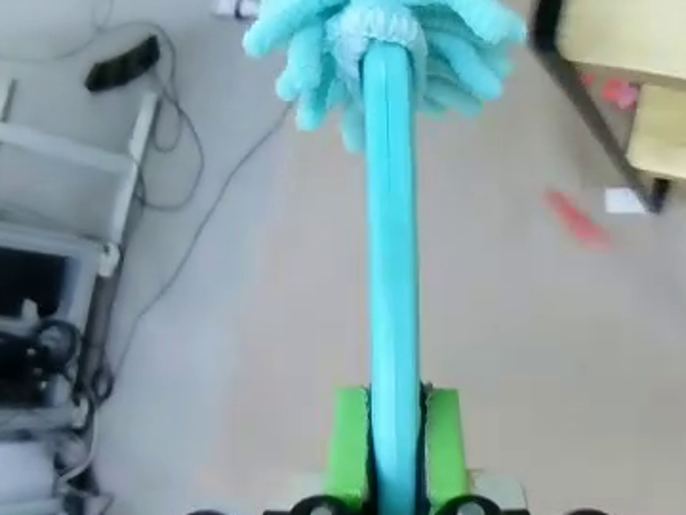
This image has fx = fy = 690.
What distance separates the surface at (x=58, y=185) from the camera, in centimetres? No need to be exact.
230 centimetres
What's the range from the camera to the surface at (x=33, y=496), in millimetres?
2040 millimetres
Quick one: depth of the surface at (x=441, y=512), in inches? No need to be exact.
4 inches
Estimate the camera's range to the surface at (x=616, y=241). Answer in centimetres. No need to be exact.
54 centimetres
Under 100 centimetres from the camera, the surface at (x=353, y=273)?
Yep
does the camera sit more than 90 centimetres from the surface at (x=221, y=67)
Yep
